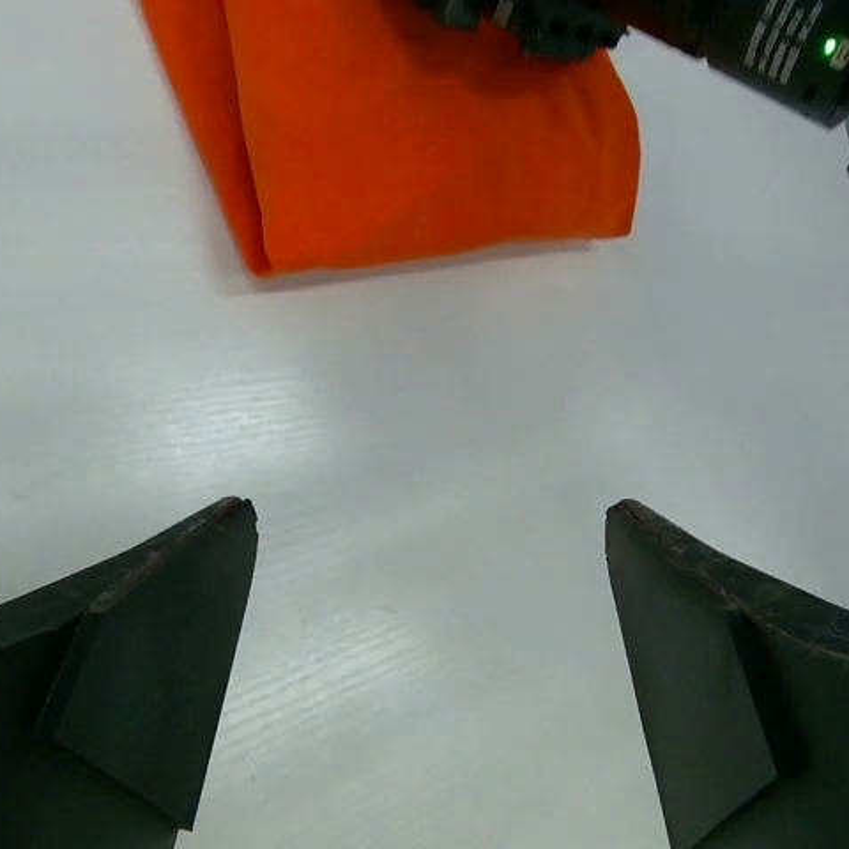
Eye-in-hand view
depth to the orange t-shirt at [370, 133]:
26.0 centimetres
the orange t-shirt at [370, 133] left-right relation to gripper:
left
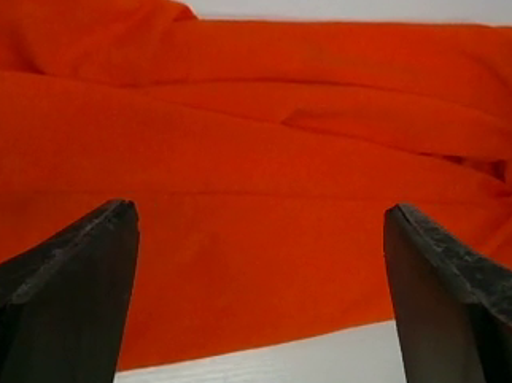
depth to the orange cloth at [32, 94]:
24.4 centimetres
the orange cloth at [32, 94] left-right relation to gripper:
left
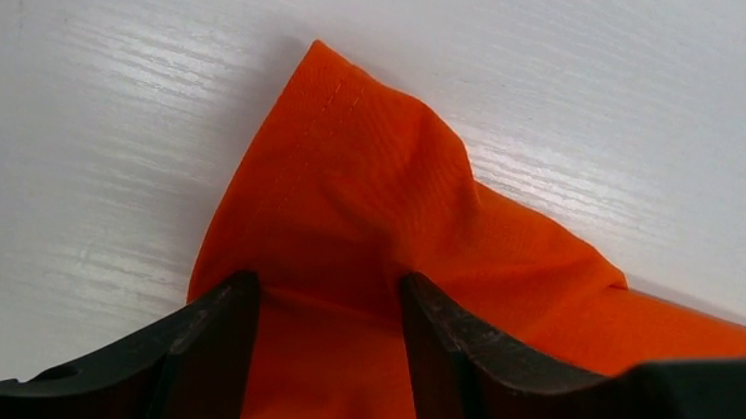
depth to the orange cloth at [354, 193]:
14.3 centimetres
